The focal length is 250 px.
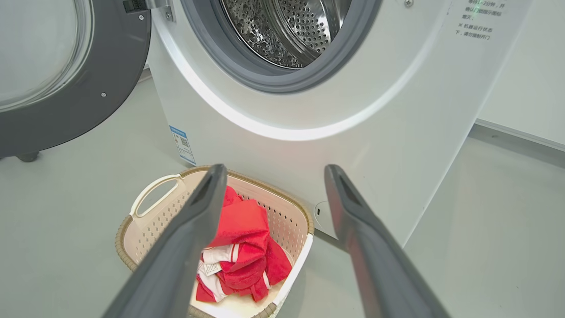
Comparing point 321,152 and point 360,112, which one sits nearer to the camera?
point 360,112

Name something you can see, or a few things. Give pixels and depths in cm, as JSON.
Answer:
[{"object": "grey seal", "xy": [224, 53], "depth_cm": 41.5}, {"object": "steel drum", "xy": [291, 17], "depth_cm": 68.3}]

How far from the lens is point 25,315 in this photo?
1.304 ft

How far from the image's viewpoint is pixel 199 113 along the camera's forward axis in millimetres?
509

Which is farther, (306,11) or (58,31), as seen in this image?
(306,11)

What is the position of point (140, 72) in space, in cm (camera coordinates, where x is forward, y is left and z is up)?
(42.2, 25.2, 15.4)

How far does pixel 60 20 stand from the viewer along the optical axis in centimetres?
31.1

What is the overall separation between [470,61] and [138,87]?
1184mm

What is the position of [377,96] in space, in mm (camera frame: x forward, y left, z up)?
(316, -116, 78)

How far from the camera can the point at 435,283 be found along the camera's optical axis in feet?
1.591

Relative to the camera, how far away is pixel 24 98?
32.8 cm

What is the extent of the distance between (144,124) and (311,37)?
2.048 ft

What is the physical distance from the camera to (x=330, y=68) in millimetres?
324

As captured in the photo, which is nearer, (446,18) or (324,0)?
(446,18)

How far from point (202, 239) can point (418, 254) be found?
1.860 feet

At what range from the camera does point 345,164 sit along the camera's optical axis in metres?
0.384

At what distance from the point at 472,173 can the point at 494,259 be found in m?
0.270

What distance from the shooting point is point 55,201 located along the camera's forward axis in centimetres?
59.1
